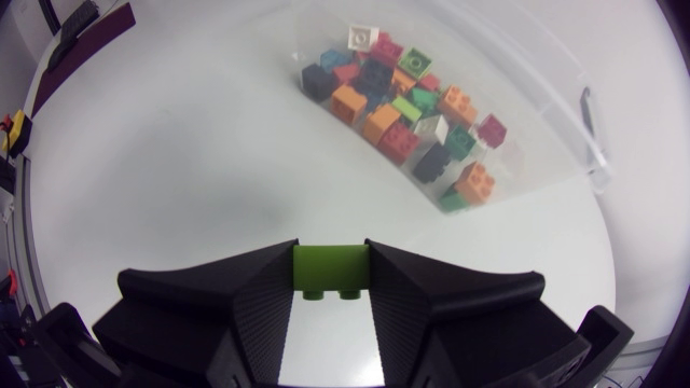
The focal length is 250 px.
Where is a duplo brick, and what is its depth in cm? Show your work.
Location: (399, 102)
Edges: (395, 99), (419, 118)
Apparent size = √((419 − 395)² + (118 − 99)²) = 31 px
Real size ≈ 2.3 cm
Depth = focal length × real size / apparent size = 250 × 2.3 / 31 = 18.5 cm
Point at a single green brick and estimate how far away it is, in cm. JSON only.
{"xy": [327, 273], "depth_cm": 9.4}
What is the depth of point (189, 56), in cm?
27.8
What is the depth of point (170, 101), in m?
0.244
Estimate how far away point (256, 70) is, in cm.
27.9
